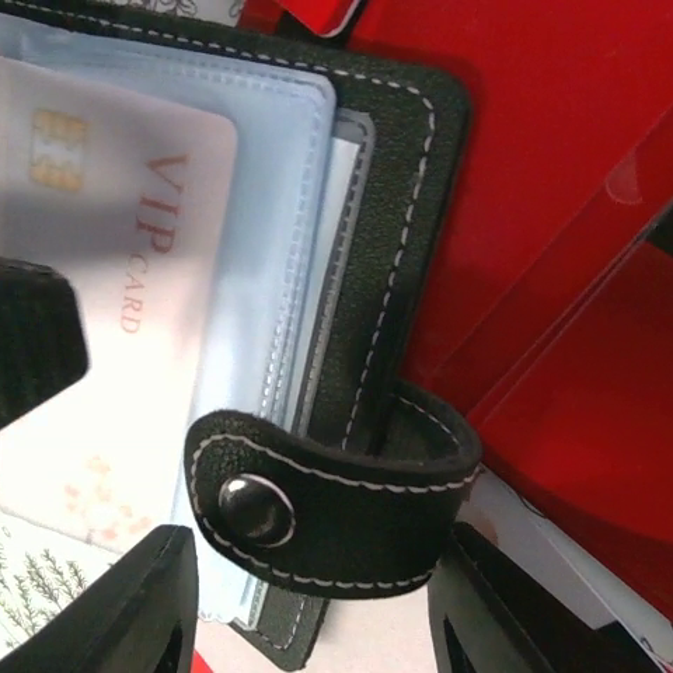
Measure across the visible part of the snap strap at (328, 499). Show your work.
True size ≈ 3.5 cm
Edge pixels: (197, 520), (474, 477)
Size in pixels = √((474 − 197)² + (520 − 477)²) = 280 px
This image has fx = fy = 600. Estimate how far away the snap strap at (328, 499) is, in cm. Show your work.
Depth = focal length × true size ÷ size in pixels = 600 × 3.5 ÷ 280 = 7.5 cm
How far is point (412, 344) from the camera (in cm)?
8.7
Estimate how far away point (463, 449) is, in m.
0.075
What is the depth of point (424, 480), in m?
0.069
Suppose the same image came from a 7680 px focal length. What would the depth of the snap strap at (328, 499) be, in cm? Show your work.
Depth = focal length × true size ÷ size in pixels = 7680 × 3.5 ÷ 280 = 96.0 cm
